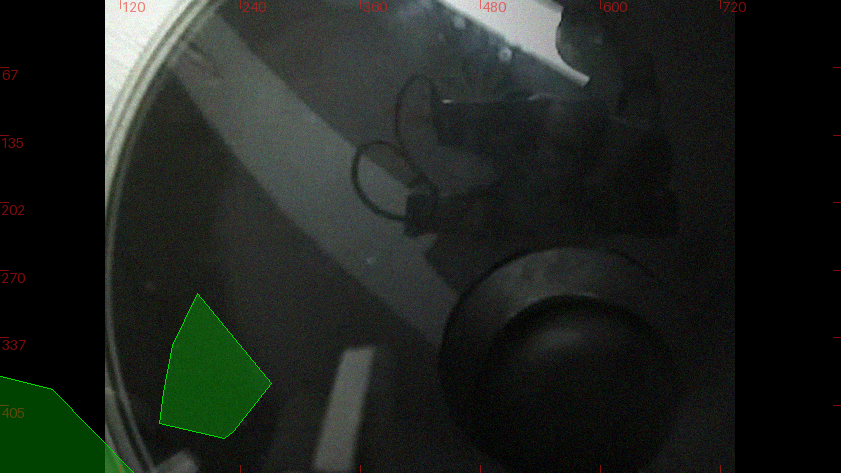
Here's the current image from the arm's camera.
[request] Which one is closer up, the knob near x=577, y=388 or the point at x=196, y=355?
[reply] the knob near x=577, y=388
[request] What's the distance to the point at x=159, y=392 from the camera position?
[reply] 292 mm
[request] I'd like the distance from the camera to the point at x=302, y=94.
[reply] 263 mm
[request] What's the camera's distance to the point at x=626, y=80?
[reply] 257 mm
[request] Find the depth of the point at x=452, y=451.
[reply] 271 mm
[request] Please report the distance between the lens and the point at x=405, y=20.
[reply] 254 mm
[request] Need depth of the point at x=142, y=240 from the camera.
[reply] 283 mm
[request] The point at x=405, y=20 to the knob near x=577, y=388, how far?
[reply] 98 mm
